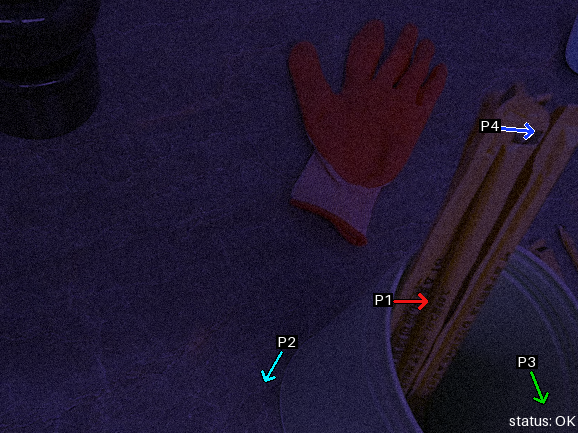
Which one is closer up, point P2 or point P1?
Point P1

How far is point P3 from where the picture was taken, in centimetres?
23.0cm

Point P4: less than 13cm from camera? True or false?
False

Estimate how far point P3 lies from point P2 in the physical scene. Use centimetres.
16.6cm

